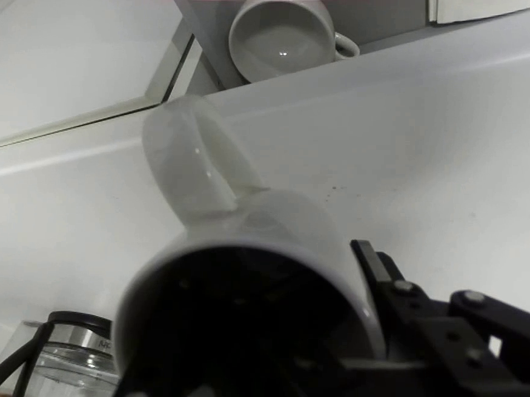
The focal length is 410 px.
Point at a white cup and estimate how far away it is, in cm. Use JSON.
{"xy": [284, 38], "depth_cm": 40.6}
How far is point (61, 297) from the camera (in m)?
0.622
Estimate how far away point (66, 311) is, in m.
0.675
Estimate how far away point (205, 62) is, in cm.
39.8
